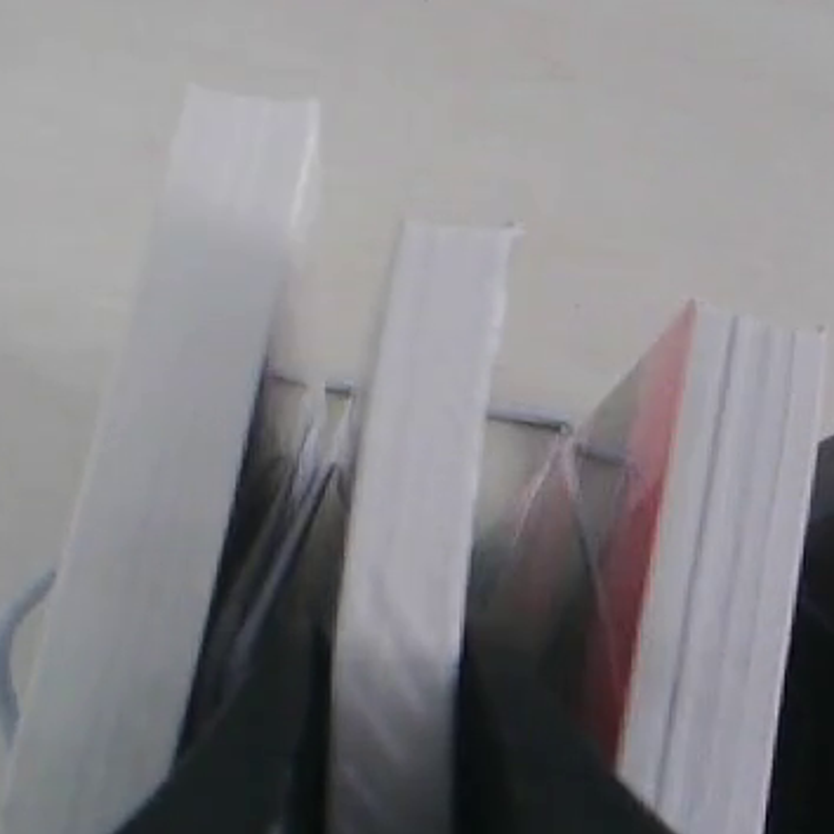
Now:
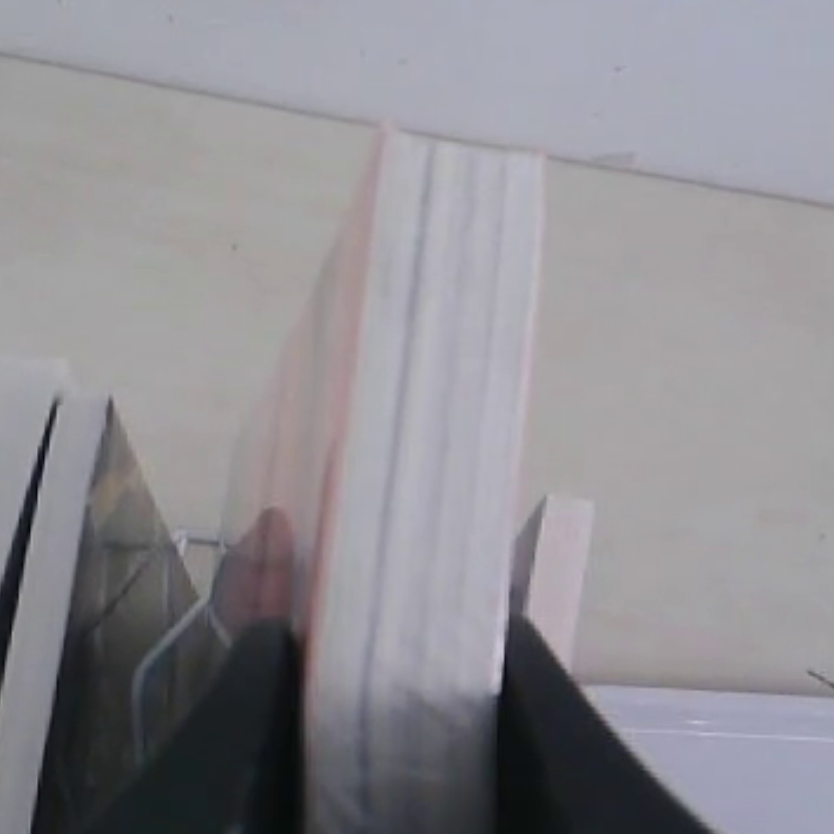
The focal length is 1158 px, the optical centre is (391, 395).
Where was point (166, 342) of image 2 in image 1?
[340, 121]
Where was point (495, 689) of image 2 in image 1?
on the gripper
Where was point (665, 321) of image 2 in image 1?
out of view
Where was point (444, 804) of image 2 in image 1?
on the gripper
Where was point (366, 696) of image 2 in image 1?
moved
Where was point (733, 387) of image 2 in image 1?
out of view
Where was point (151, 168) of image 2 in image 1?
out of view
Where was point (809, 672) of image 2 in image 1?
out of view
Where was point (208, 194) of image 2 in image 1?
out of view
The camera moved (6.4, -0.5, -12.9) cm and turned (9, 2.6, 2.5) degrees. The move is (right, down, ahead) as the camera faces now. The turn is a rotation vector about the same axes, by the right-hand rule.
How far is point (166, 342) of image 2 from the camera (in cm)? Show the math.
In image 1: (340, 121)
Lens distortion: small
Without the rotation = (340, 121) rotated by (-9, -2.6, -2.5) degrees = (281, 311)
Disparity in x = 281 - 166 = 115 px
Pixels from centre = 281 - 391 = -110 px
Depth = (focal length · move right - pixels from centre · move ahead) / disparity = (1158 · 6.4 - (-110) · (-12.9)) / 115 = (7411.2 - 1419) / 115 = 5992.2 / 115 = 52.1 cm
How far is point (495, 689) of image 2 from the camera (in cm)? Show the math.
In image 1: it moves with the camera, so can't triangulate
Estimated depth ≈ 9.4 cm
